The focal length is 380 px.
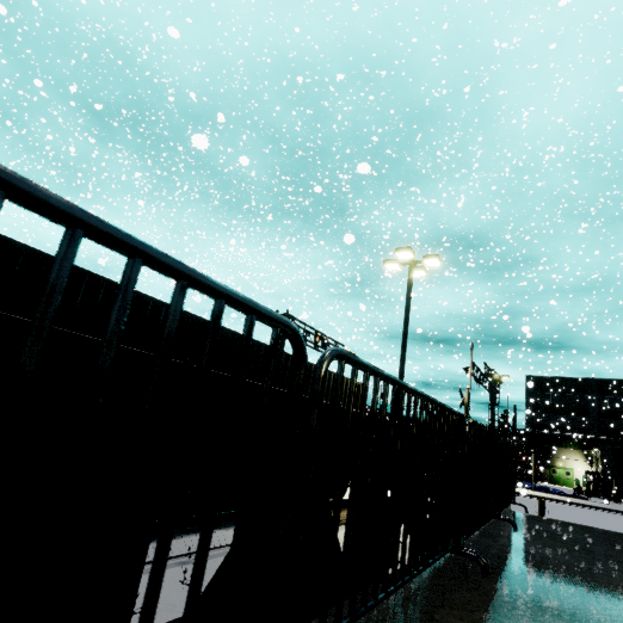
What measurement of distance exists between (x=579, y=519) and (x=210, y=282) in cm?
2532

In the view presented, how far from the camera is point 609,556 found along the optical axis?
10.6 ft

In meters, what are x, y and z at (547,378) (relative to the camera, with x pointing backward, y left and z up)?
(-53.88, -35.09, -10.15)

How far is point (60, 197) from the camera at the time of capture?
0.56 metres

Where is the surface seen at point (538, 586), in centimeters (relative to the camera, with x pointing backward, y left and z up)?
(-218, -141, -170)

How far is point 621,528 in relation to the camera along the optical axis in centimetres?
1750

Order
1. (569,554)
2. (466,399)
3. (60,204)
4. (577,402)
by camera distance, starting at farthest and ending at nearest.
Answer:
(577,402)
(466,399)
(569,554)
(60,204)

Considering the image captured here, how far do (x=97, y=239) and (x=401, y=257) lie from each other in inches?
628

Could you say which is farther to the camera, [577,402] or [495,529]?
[577,402]

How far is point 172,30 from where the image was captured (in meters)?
5.60

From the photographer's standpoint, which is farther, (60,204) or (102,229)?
(102,229)

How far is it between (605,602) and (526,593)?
19.7 inches

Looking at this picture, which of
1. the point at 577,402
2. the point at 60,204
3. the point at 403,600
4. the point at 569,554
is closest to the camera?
the point at 60,204

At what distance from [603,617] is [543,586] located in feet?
1.31

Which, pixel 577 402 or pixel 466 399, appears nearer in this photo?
pixel 466 399

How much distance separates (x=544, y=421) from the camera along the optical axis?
2054 inches

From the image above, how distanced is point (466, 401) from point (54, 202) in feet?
60.8

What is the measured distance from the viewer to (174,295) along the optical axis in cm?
71

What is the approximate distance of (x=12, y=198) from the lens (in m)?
0.52

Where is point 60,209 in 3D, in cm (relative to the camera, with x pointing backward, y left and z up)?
(-56, 34, 14)

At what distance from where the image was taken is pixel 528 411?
11845 millimetres

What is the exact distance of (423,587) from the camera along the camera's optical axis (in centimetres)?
194

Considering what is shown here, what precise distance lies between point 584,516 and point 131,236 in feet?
91.8
